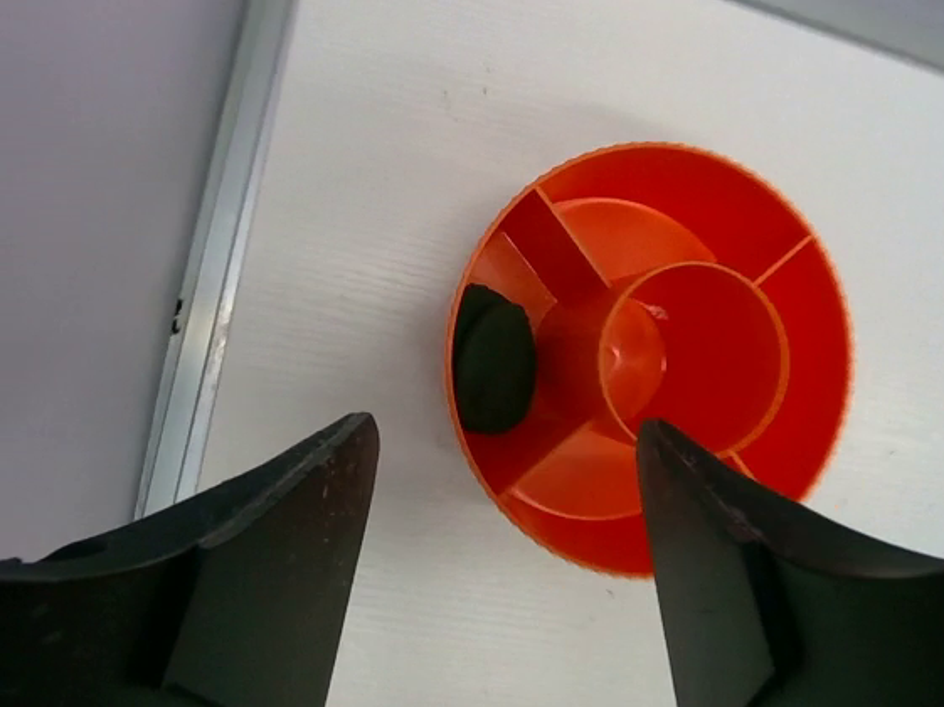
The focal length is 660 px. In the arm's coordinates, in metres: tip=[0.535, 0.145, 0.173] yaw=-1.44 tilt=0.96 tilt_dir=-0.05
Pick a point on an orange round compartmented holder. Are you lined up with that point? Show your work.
Orange round compartmented holder: pixel (678, 292)
Where the gripper would land if lowered straight down: (439, 410)
Offset right in the image ≈ 0.075 m
Offset up in the image ≈ 0.044 m
Image right, in the arm's axes = (cos(yaw), sin(yaw)) = (cos(-1.44), sin(-1.44)) = (0.130, -0.991)
Image up, in the arm's axes = (-sin(yaw), cos(yaw)) = (0.991, 0.130)
Move = offset right * image right + offset up * image up = 0.075 * (0.130, -0.991) + 0.044 * (0.991, 0.130) = (0.053, -0.069) m
New position = tip + move = (0.535, 0.145) + (0.053, -0.069) = (0.588, 0.076) m
Length of the move = sqrt(0.053^2 + (-0.069)^2) = 0.087 m
Lined up (within 0.02 m)? 0.087 >= 0.02, so no
